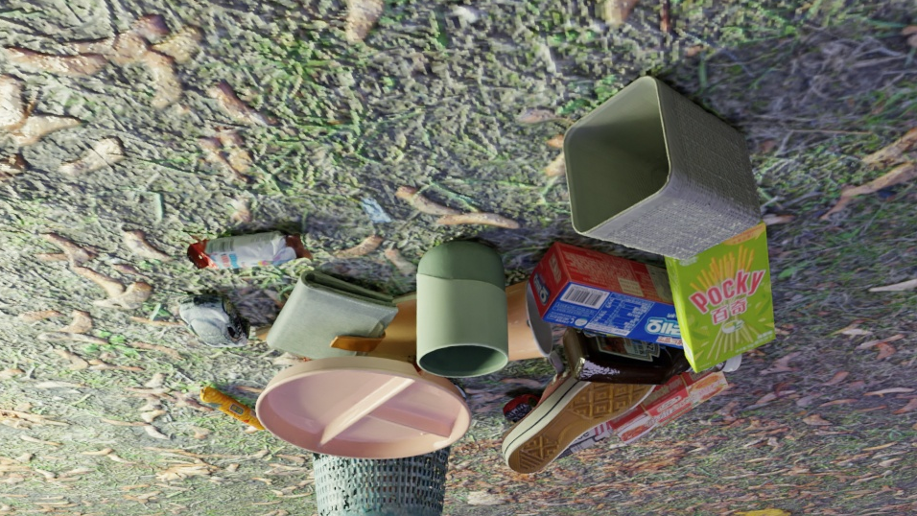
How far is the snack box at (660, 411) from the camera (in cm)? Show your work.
Edge pixels: (614, 433), (722, 371)
True span ≈ 15.7 cm
Span in pixels = √((722 − 614)² + (433 − 371)²) = 125 px
Focal length ≈ 880 px
Depth = focal length × true span ÷ span in pixels = 880 × 15.7 ÷ 125 = 110.5 cm
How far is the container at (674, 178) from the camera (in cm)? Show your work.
Edge pixels: (565, 166), (751, 166)
True span ≈ 13.4 cm
Span in pixels = 751 − 565 = 186 px
Depth = focal length × true span ÷ span in pixels = 880 × 13.4 ÷ 186 = 63.4 cm
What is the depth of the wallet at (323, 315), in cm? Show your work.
Edge pixels: (286, 300), (383, 334)
True span ≈ 10.5 cm
Span in pixels = √((383 − 286)² + (334 − 300)²) = 103 px
Depth = focal length × true span ÷ span in pixels = 880 × 10.5 ÷ 103 = 89.7 cm
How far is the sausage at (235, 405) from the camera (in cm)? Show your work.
Edge pixels: (199, 394), (264, 428)
True span ≈ 9.9 cm
Span in pixels = √((264 − 199)² + (428 − 394)²) = 73 px
Depth = focal length × true span ÷ span in pixels = 880 × 9.9 ÷ 73 = 119.3 cm
